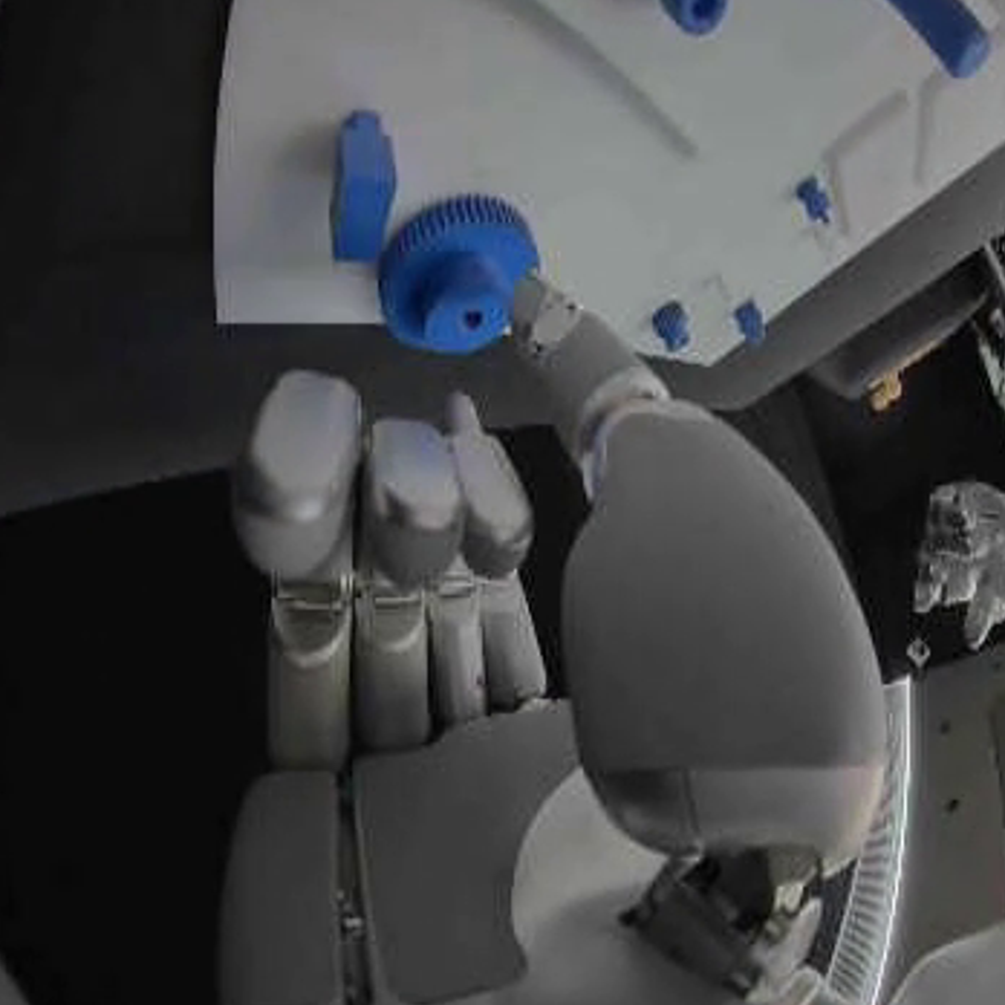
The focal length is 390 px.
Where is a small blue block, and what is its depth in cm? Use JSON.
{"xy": [362, 183], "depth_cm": 6.7}
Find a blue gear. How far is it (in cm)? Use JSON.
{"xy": [457, 272], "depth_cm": 11.6}
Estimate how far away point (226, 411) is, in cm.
14.3
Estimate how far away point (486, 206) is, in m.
0.113
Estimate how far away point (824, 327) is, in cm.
42.1
